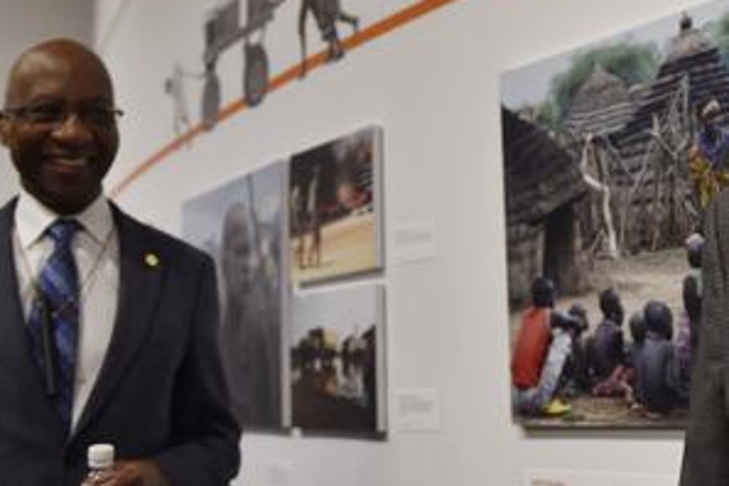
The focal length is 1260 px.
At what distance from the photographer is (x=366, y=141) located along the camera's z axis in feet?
12.8

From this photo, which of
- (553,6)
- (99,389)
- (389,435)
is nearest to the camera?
(99,389)

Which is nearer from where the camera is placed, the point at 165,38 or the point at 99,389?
the point at 99,389

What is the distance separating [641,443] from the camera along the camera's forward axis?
2.76 m

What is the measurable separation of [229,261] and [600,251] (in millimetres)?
2296

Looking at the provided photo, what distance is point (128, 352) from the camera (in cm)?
265

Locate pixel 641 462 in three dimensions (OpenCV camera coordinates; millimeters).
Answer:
(611, 485, 2761)

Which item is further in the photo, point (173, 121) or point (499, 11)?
point (173, 121)

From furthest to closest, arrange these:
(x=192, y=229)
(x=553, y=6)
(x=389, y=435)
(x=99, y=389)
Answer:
(x=192, y=229)
(x=389, y=435)
(x=553, y=6)
(x=99, y=389)

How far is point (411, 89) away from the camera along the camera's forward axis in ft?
12.2

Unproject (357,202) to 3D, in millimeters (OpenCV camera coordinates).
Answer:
(-21, -127, 3949)

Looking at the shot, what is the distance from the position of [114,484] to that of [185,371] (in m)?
0.47

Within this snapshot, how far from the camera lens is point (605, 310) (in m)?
2.85

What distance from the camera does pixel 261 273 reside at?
15.2ft

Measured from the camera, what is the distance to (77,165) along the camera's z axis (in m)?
2.69

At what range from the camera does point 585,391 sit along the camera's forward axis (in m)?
2.88

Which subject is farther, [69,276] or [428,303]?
[428,303]

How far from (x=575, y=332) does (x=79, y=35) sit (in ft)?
23.9

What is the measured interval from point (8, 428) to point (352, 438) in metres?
1.61

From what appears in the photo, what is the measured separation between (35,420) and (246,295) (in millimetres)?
2198

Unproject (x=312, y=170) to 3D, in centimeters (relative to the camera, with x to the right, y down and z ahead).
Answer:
(-17, -24, 424)

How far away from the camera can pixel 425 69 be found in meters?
3.63

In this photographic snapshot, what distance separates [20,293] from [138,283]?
234 mm
